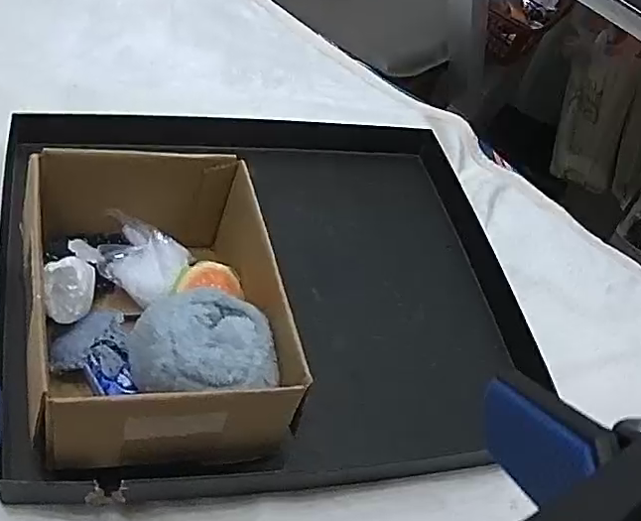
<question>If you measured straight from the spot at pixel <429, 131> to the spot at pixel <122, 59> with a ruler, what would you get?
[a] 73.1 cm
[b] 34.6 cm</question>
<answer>[b]</answer>
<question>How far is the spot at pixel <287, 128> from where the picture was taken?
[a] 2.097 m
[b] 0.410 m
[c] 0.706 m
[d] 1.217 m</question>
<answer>[c]</answer>
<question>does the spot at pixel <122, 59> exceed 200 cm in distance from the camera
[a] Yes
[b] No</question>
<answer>[b]</answer>
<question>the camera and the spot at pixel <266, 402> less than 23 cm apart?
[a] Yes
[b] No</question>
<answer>[b]</answer>
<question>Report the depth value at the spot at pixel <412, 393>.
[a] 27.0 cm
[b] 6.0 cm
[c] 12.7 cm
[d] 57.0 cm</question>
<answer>[d]</answer>
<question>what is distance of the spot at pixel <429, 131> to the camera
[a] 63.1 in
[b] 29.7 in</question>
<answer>[b]</answer>
